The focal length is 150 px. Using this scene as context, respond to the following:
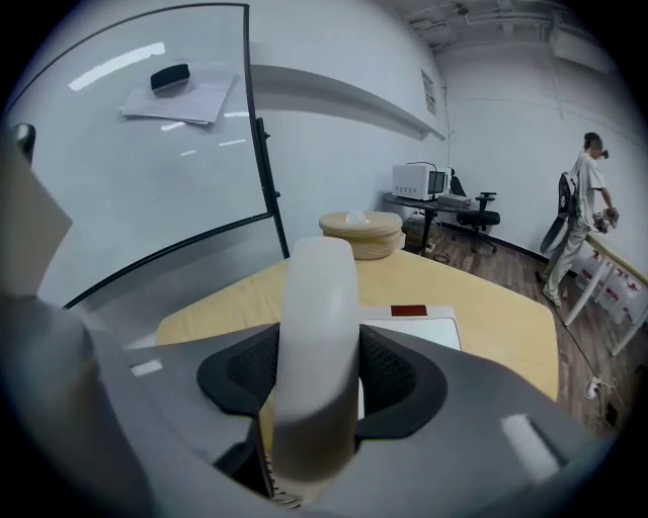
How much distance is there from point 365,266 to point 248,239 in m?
0.656

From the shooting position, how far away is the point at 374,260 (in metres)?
0.356

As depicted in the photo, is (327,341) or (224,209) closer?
(327,341)

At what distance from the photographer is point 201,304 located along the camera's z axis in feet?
0.938

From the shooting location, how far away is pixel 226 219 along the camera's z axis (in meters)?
0.428

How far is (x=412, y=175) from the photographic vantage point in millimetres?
920

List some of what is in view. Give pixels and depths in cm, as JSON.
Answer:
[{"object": "telephone handset", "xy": [318, 303], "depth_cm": 8.6}]

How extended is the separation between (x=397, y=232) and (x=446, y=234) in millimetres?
2525

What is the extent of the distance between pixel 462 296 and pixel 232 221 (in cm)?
62.0

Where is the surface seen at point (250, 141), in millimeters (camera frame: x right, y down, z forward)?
(-226, -355, 384)

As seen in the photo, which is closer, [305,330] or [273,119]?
[305,330]

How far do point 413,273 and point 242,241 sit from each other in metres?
0.770

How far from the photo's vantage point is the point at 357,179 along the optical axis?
1.085 meters

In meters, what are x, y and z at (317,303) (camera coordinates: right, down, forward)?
(-0.004, 0.027, 0.086)

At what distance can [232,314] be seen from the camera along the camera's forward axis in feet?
0.851

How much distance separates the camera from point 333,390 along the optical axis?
70 millimetres

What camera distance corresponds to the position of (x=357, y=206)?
1176 mm

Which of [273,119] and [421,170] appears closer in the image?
[273,119]
